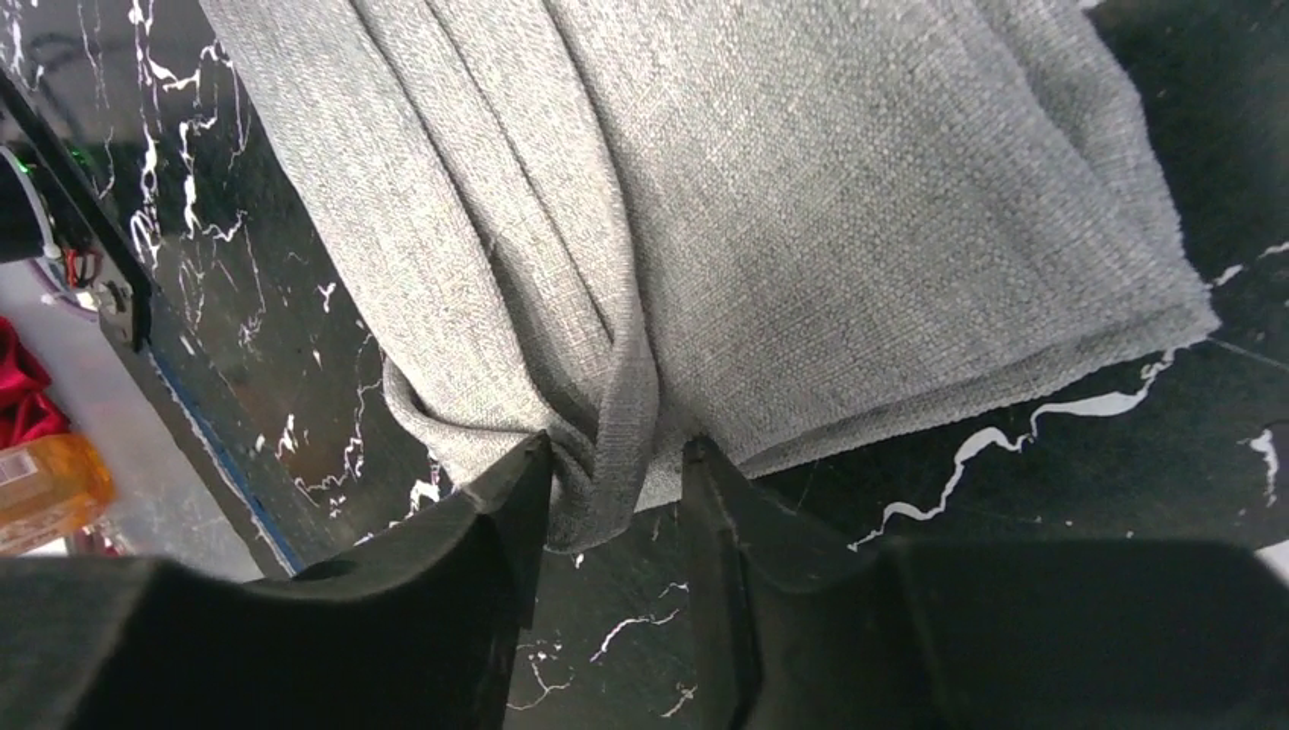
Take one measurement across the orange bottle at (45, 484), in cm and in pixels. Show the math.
True size ≈ 8.9 cm
Edges: (33, 442), (61, 535)
Size in pixels = sqrt((61 - 33)^2 + (535 - 442)^2) = 97 px
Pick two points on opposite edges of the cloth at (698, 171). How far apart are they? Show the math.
True size ≈ 16.3 cm
Edges: (349, 288), (1096, 39)
Size in pixels = sqrt((1096 - 349)^2 + (288 - 39)^2) = 787 px
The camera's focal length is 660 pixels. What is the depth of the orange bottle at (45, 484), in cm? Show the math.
Depth = focal length * true size / size in pixels = 660 * 8.9 / 97 = 60.6 cm
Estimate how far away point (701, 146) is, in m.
0.122
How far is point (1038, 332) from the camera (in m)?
0.090
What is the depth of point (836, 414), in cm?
12.3
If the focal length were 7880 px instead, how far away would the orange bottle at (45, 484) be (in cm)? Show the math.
Depth = focal length * true size / size in pixels = 7880 * 8.9 / 97 = 723.0 cm
